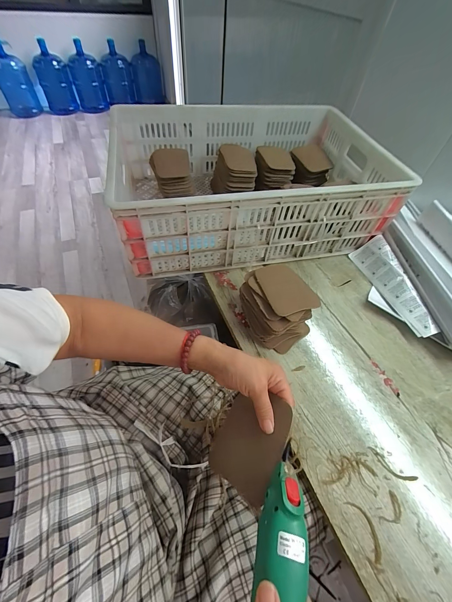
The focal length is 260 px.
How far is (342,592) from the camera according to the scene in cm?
67.8

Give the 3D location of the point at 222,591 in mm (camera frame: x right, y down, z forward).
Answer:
(-4, 348, 307)

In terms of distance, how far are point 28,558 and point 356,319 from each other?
1.839 feet

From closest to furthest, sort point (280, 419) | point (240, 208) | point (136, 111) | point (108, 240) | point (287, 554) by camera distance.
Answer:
point (287, 554), point (280, 419), point (240, 208), point (136, 111), point (108, 240)

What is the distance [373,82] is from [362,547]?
1.090 metres

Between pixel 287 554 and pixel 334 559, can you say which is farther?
pixel 334 559

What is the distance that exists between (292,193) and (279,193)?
0.085 feet

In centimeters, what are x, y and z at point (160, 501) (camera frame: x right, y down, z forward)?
(-7.7, 23.7, 30.3)

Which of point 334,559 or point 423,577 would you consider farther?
point 334,559

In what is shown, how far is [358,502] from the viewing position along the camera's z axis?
1.158ft

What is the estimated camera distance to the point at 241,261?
23.48 inches

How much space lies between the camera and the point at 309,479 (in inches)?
14.38

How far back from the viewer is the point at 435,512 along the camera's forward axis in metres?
0.353

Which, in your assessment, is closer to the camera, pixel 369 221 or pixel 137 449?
pixel 137 449

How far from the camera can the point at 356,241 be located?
0.636 m

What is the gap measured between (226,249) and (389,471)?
466 millimetres

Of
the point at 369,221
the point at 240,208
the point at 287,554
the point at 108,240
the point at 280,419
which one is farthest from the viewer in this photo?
the point at 108,240

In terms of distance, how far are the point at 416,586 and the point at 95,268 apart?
146.9 centimetres

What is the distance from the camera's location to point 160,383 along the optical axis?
0.460m

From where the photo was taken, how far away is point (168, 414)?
1.404 ft

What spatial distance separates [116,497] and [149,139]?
0.800 metres

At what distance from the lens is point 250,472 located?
0.981ft

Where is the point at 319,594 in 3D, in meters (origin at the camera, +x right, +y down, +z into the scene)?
(0.245, 0.770, 0.674)
